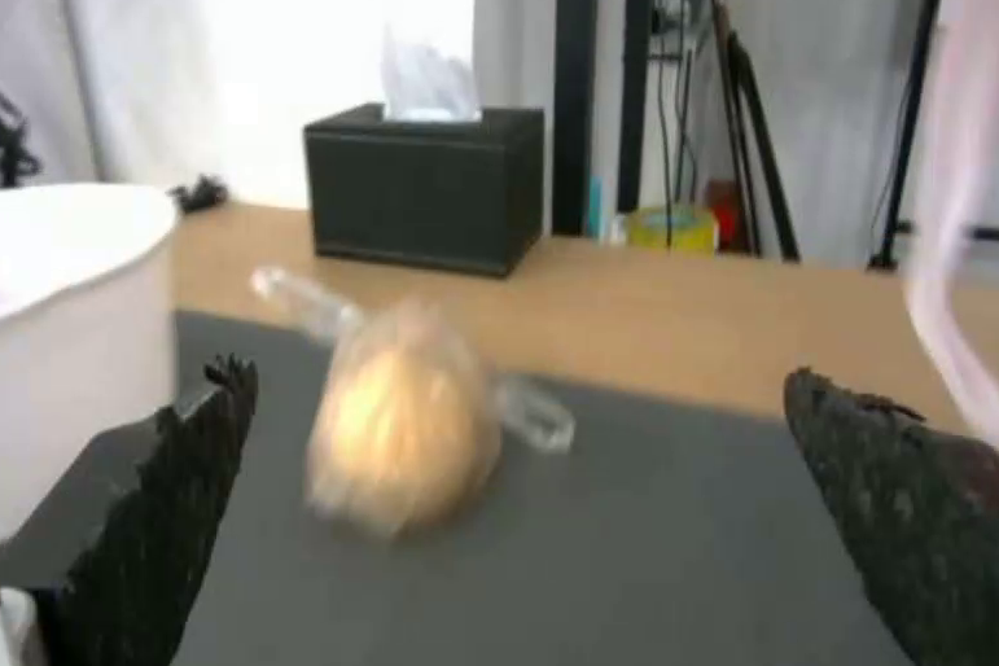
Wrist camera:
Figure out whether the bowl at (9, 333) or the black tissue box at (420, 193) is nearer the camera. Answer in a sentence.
Between the black tissue box at (420, 193) and the bowl at (9, 333), the one closer to the camera is the bowl.
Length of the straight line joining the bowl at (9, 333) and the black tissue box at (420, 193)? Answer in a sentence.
The distance of the bowl at (9, 333) from the black tissue box at (420, 193) is about 345 millimeters.
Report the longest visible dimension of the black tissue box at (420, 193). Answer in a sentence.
The estimated length of the black tissue box at (420, 193) is 223 millimeters.
